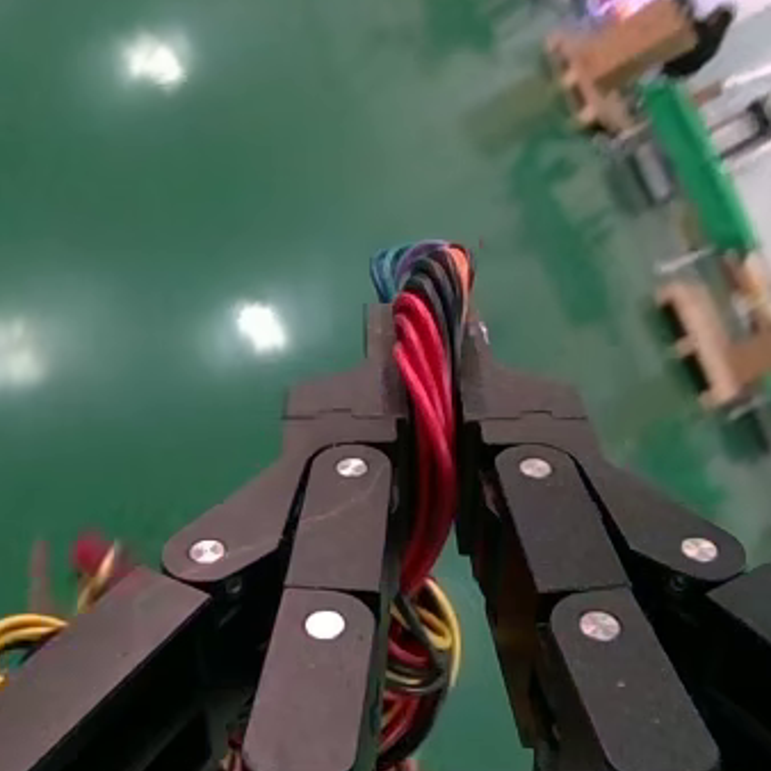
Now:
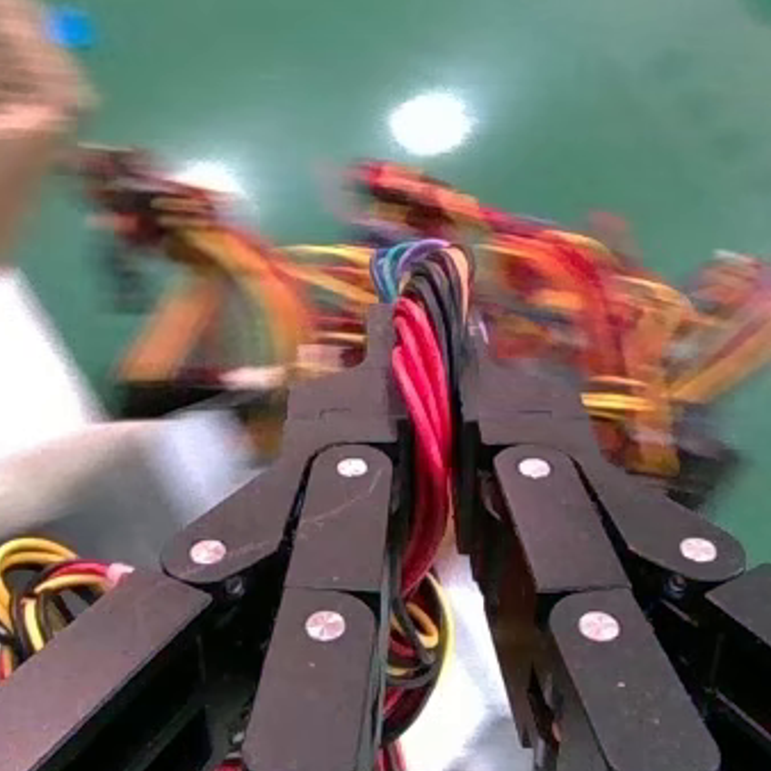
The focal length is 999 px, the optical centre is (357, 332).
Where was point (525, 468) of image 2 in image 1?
on the gripper
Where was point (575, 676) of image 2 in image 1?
on the gripper
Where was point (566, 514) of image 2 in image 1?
on the gripper
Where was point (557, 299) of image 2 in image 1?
out of view
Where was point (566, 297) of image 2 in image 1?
hidden
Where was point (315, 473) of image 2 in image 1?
on the gripper
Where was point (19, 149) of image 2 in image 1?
out of view
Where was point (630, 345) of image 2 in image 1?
out of view
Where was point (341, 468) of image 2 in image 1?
on the gripper
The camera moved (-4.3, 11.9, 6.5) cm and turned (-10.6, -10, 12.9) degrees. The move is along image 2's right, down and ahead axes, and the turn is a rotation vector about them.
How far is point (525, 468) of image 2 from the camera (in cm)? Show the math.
In image 1: it moves with the camera, so can't triangulate
Depth ≈ 11.5 cm
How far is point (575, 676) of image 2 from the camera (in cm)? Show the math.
In image 1: it moves with the camera, so can't triangulate
Depth ≈ 8.2 cm
